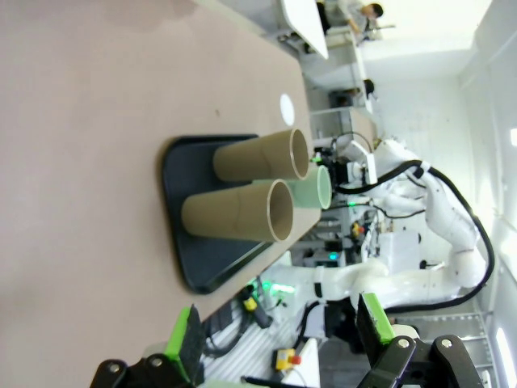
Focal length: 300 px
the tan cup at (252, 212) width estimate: 0.070 meters
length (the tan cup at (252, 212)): 0.169 meters
